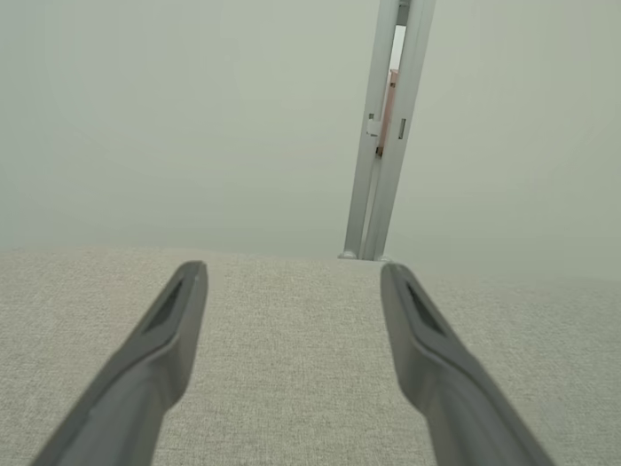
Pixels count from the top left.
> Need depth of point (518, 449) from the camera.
around 6.3 centimetres
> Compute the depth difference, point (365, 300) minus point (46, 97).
around -28.7 centimetres
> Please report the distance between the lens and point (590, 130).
around 80.0 centimetres
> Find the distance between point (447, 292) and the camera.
around 46.2 centimetres
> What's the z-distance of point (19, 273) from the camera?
around 41.8 centimetres
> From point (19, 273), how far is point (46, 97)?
around 43.0 centimetres
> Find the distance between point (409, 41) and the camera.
around 72.4 centimetres
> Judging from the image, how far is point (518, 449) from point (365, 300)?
around 36.4 centimetres
